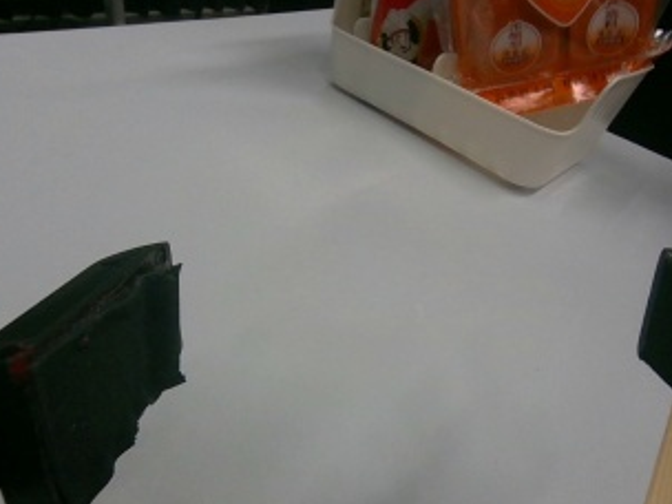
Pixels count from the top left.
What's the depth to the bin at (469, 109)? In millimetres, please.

334 mm

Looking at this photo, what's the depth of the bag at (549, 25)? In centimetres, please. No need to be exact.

32 cm

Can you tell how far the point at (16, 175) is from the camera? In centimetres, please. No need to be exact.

26 cm

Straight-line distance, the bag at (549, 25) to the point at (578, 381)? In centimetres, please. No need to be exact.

24 cm

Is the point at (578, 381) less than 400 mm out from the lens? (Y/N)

Y

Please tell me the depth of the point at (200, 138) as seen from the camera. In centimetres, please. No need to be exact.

32 cm

